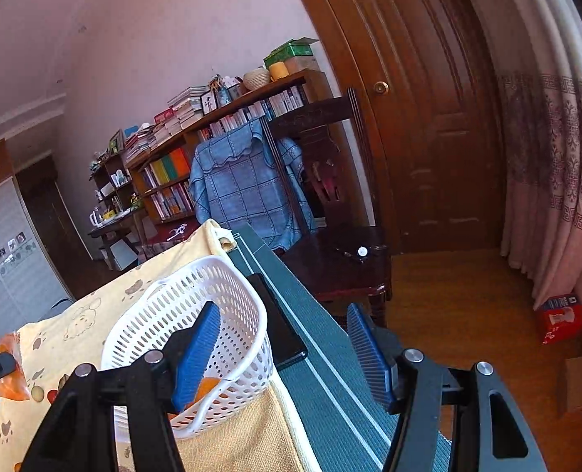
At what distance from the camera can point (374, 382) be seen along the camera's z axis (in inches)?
2.91

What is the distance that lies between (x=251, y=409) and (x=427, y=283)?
4.021ft

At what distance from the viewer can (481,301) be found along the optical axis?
0.91 m

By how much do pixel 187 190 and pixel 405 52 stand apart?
160.7cm

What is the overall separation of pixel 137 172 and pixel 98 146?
1.21 metres

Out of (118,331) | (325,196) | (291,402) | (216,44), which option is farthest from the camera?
(216,44)

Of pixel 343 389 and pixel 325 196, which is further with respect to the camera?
pixel 325 196

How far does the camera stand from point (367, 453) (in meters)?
0.12

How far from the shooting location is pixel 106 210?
94.18 inches

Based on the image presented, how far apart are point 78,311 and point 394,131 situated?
55.26 inches

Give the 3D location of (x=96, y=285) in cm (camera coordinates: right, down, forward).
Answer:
(-277.1, 69.0, 283.5)

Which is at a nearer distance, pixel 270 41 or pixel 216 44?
pixel 270 41

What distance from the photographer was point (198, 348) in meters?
0.09

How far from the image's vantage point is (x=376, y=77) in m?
1.02

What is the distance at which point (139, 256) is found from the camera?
2.34 m

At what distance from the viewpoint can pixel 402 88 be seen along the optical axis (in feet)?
3.27

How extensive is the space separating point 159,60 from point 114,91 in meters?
0.79

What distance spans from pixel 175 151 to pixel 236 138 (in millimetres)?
766

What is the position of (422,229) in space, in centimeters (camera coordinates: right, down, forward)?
(74.4, -3.7, 132.2)

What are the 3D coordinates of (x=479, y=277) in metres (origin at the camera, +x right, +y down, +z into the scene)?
(0.953, 0.203, 1.028)

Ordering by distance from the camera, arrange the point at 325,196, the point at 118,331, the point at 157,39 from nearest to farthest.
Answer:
1. the point at 118,331
2. the point at 325,196
3. the point at 157,39

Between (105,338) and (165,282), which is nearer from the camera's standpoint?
(165,282)

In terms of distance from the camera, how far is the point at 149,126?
58.37 inches
